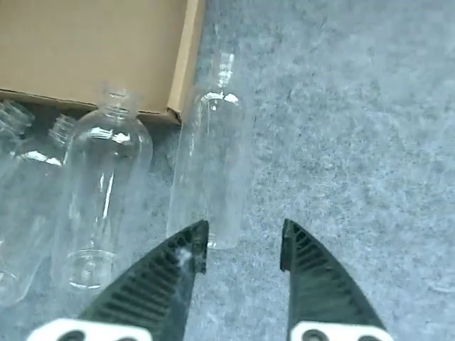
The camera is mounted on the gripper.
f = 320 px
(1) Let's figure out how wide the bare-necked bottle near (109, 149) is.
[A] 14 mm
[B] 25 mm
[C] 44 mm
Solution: [C] 44 mm
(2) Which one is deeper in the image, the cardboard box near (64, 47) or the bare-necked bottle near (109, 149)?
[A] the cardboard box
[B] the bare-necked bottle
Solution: [A] the cardboard box
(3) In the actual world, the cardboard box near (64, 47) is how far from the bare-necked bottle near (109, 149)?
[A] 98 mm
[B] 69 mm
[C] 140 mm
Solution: [A] 98 mm
